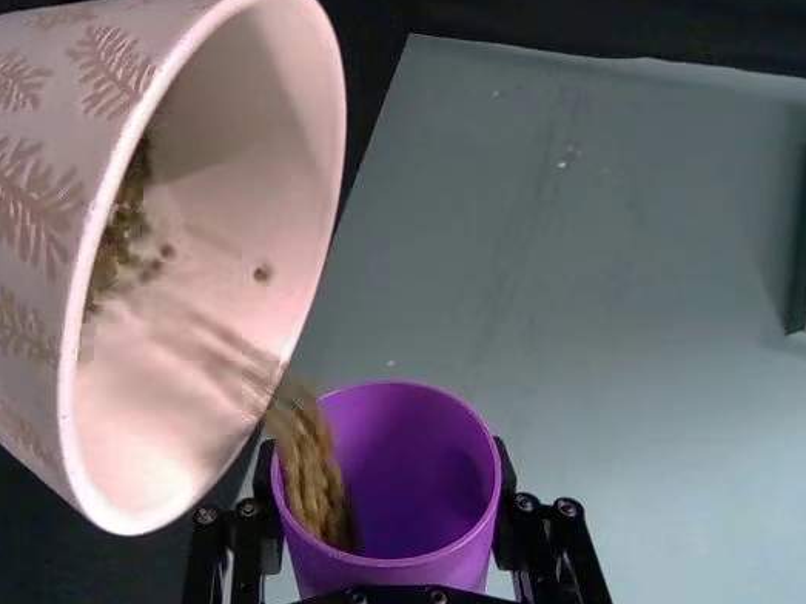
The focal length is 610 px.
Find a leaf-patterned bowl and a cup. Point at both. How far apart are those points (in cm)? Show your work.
Leaf-patterned bowl: pixel (202, 255), depth ≈ 20.3 cm
Cup: pixel (387, 483), depth ≈ 16.0 cm
Difference across the image ≈ 8.3 cm
Depth difference = 20.3 − 16.0 = 4.3 cm
Total distance = √(difference across the image² + depth difference²) = √(8.3² + 4.3²) = 9.3 cm
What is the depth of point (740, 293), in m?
0.694
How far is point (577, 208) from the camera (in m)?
0.754
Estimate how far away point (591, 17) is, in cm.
74.6
